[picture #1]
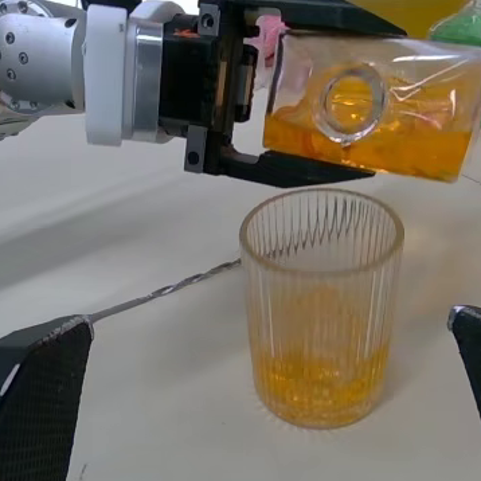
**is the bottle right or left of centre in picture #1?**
right

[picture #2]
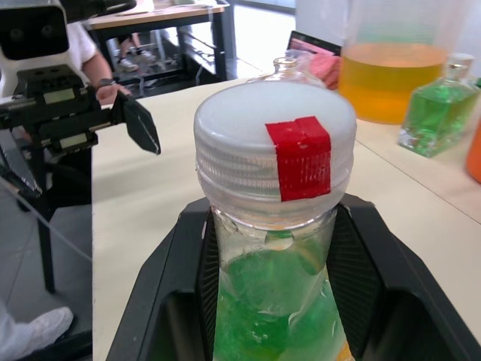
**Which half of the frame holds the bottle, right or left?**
right

